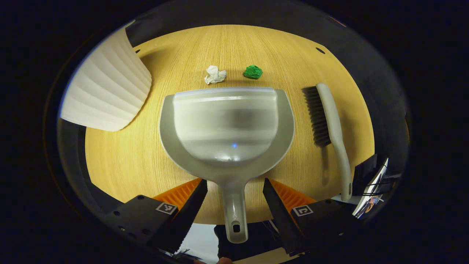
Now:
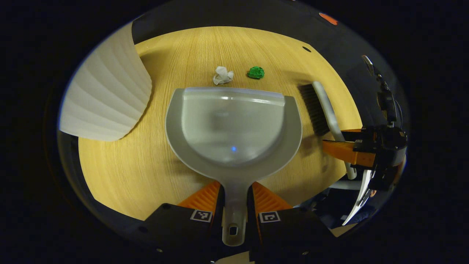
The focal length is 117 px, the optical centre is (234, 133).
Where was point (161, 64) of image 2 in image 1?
[163, 62]
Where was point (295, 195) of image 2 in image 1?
hidden
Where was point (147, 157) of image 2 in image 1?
[139, 148]
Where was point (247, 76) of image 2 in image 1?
[243, 75]
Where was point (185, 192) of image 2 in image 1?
[165, 184]
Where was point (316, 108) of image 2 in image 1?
[319, 114]
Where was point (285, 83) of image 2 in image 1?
[287, 84]
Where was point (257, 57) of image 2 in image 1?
[259, 55]
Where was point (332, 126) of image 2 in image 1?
[333, 134]
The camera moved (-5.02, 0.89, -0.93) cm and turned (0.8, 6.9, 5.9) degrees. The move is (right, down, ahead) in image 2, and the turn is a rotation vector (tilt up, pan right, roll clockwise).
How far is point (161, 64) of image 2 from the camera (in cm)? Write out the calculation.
In image 1: (163, 62)
Lens distortion: too large to triangulate
Estimated depth ≈ 20.5 cm
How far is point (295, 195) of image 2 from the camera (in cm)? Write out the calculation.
In image 1: hidden, so can't triangulate
Estimated depth ≈ 19.6 cm
